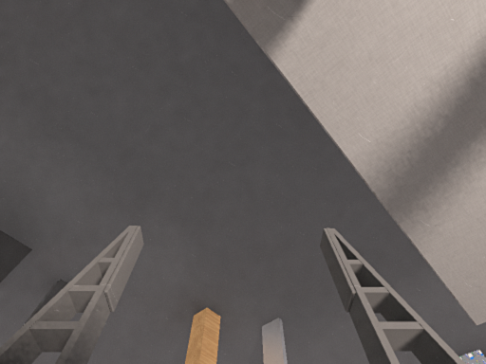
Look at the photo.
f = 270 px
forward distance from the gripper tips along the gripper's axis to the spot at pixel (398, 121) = 0.235 meters
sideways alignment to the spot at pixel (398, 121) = 0.203 meters to the right
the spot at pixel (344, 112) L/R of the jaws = right
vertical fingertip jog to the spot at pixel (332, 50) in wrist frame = 0.065 meters up
